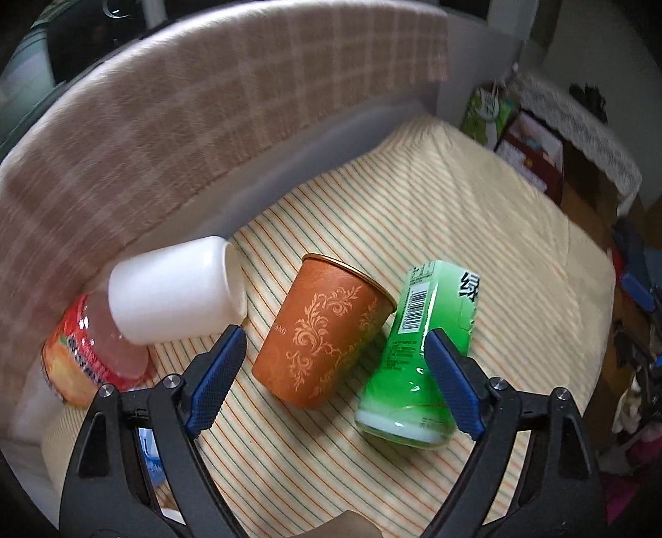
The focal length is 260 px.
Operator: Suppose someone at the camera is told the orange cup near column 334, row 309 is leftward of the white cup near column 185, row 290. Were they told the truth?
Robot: no
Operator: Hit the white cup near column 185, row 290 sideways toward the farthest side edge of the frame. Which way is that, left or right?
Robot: right
